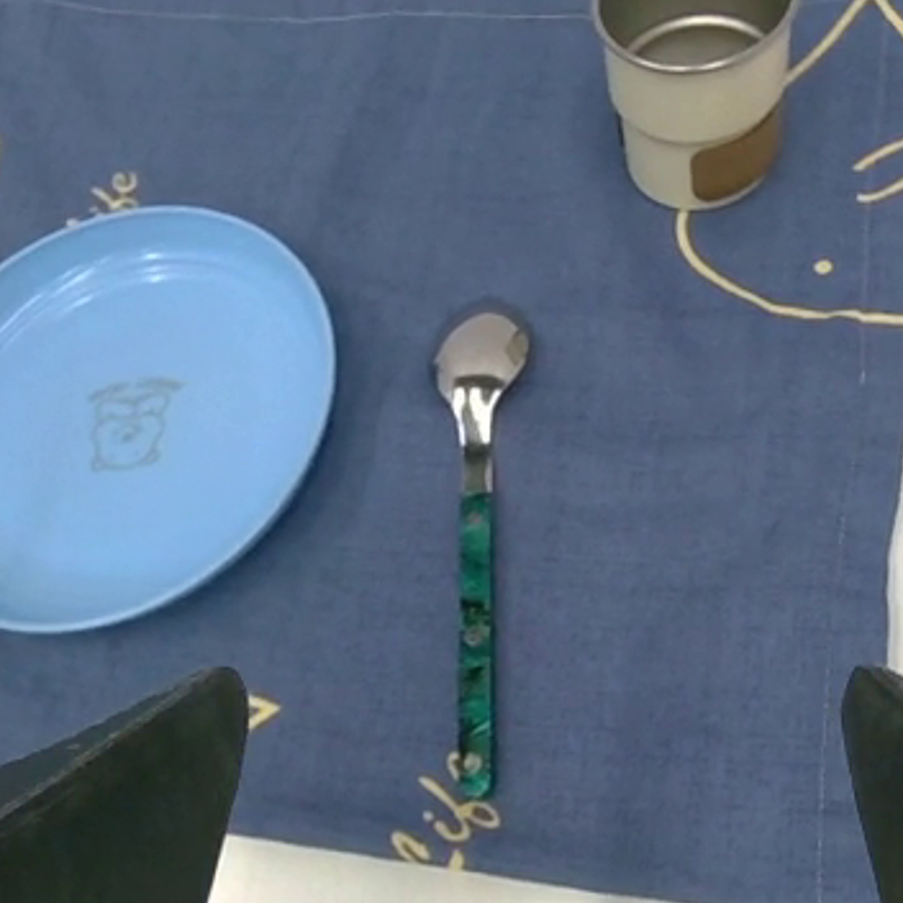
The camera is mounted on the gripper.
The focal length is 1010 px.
Q: Tell the distance of the fingers tips to the cup at (696, 3). Measure in metres. No need to be exact.
A: About 0.36 m straight-line.
Q: Quick one: lateral offset from the jaws to the plate at (101, 427), in metres? No need to be exact.
A: It's 0.20 m to the left.
Q: Going 0.5 m along the direction the fingers point: short of the plate at (101, 427) still?
A: no
